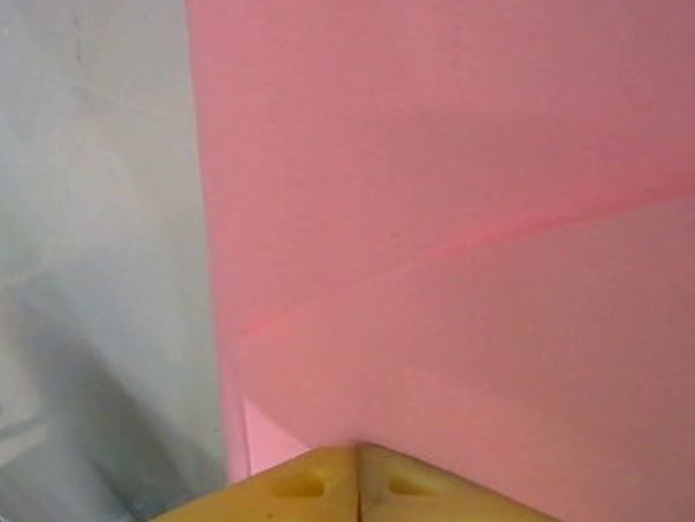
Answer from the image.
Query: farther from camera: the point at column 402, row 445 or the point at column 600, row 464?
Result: The point at column 402, row 445.
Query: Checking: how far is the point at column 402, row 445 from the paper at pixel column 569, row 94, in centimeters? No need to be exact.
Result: About 5 cm.
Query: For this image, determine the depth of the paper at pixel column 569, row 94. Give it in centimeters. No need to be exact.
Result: About 5 cm.
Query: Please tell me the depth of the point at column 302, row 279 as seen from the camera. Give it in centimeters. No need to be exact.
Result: About 9 cm.
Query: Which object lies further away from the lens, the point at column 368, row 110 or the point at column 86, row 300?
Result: The point at column 86, row 300.
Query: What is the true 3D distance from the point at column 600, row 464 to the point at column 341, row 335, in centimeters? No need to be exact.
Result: About 3 cm.
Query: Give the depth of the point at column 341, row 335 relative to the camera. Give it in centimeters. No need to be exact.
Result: About 9 cm.
